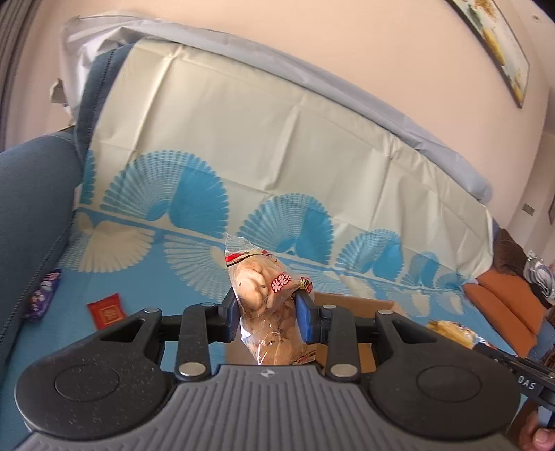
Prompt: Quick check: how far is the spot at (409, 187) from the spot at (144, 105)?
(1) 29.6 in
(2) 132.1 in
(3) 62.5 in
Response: 1

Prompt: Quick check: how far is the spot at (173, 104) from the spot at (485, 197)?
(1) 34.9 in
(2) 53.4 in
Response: 2

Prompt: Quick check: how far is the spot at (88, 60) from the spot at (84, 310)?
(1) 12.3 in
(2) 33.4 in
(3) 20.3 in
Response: 3

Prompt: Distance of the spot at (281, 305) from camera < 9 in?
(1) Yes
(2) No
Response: 1

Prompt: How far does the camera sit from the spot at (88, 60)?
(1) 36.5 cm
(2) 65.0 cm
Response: 1

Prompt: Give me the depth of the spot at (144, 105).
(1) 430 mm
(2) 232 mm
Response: 1

